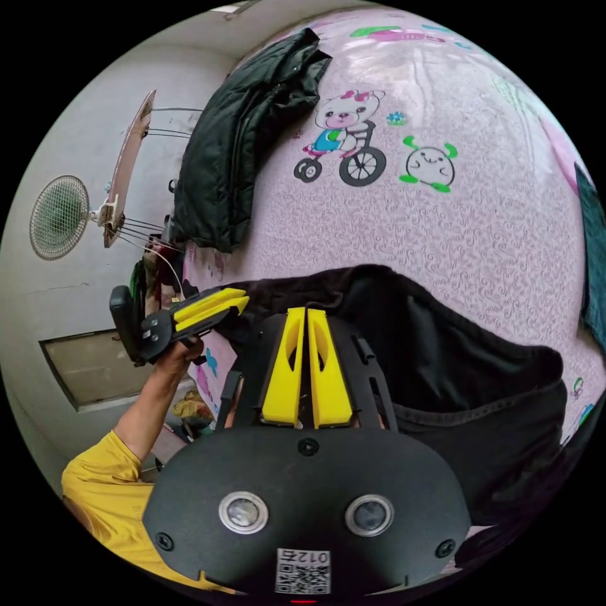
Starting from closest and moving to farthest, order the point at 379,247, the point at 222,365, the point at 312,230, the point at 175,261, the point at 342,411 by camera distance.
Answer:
the point at 342,411 → the point at 379,247 → the point at 312,230 → the point at 222,365 → the point at 175,261

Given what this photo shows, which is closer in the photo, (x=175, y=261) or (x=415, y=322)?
(x=415, y=322)

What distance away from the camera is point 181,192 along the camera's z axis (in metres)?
0.332

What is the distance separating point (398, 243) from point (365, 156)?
114mm

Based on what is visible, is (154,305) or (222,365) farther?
(154,305)

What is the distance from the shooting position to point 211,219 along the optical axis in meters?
0.247

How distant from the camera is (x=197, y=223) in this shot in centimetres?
27.4

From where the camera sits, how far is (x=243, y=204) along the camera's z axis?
25.2 cm

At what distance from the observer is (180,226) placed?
1.236ft

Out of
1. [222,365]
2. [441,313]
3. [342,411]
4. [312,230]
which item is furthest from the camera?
[222,365]

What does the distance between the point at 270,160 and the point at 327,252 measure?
226 mm

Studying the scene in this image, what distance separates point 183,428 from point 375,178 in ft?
9.505

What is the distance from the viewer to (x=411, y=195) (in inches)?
5.12

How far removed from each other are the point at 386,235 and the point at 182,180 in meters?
0.455

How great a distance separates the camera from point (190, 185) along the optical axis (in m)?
0.247

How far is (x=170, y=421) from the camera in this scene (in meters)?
1.634

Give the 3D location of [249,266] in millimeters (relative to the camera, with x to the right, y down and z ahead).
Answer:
(-102, -78, 310)

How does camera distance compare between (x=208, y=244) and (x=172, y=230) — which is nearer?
(x=208, y=244)

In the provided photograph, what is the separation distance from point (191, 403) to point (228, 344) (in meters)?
2.078

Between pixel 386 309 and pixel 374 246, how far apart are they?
0.209ft

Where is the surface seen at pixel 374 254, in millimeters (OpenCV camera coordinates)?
(69, -54, 164)

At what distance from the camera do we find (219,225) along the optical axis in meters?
0.245

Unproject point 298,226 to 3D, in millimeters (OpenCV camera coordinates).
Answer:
(-8, -111, 225)
